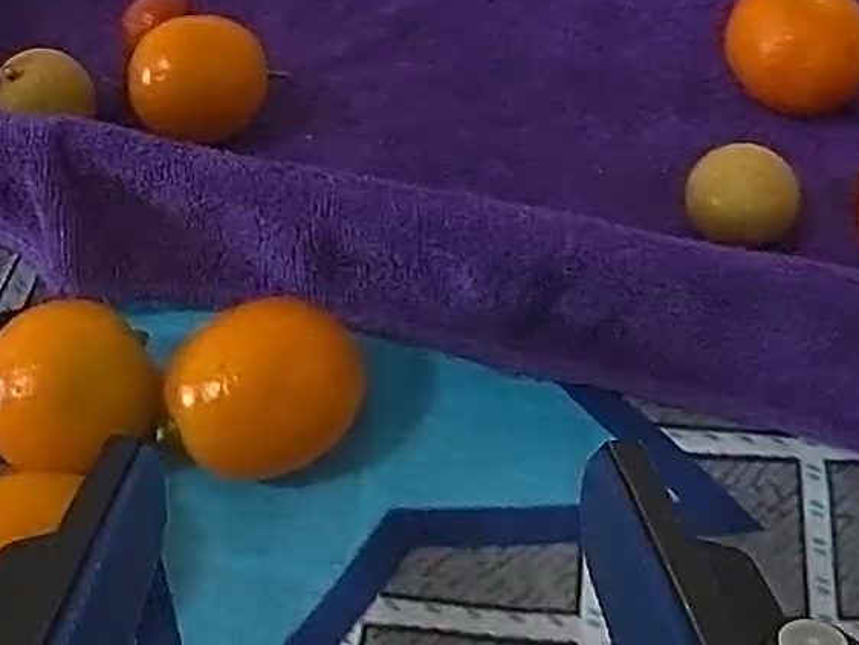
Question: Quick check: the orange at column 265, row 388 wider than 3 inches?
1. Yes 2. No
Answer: 2

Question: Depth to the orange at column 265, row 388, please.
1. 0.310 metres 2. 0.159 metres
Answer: 2

